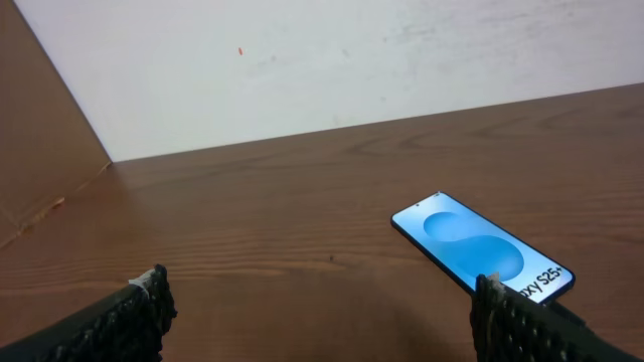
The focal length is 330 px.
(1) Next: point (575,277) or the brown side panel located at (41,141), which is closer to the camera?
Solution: point (575,277)
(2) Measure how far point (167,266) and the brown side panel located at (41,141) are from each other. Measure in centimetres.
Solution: approximately 39.6 centimetres
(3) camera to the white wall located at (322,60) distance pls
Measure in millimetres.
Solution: approximately 558 millimetres
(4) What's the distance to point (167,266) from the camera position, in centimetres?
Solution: approximately 37.1 centimetres
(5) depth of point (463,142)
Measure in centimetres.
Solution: approximately 48.1 centimetres
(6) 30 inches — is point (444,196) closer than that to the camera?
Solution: yes
